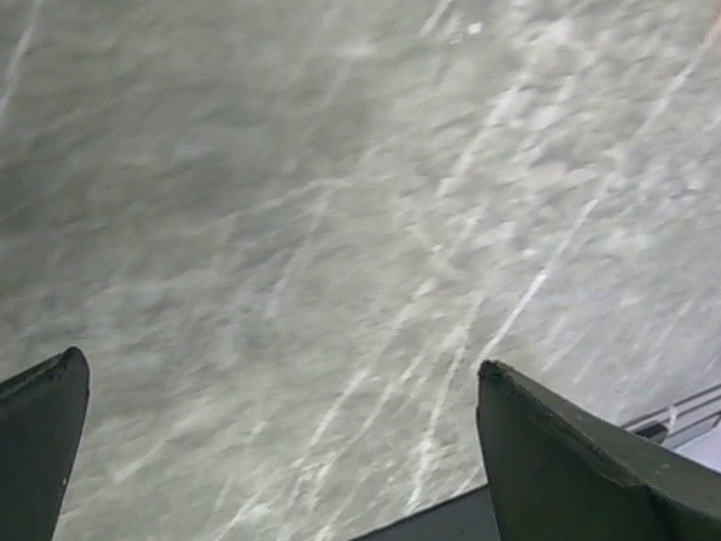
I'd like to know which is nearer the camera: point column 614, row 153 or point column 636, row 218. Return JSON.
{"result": "point column 614, row 153"}
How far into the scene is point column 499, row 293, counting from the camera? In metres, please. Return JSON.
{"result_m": 0.320}
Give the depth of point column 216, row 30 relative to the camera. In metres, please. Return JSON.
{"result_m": 0.165}
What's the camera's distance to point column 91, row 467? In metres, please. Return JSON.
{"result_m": 0.210}
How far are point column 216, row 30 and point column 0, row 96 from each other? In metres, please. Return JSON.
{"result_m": 0.053}
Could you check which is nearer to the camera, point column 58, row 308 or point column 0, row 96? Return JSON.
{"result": "point column 0, row 96"}
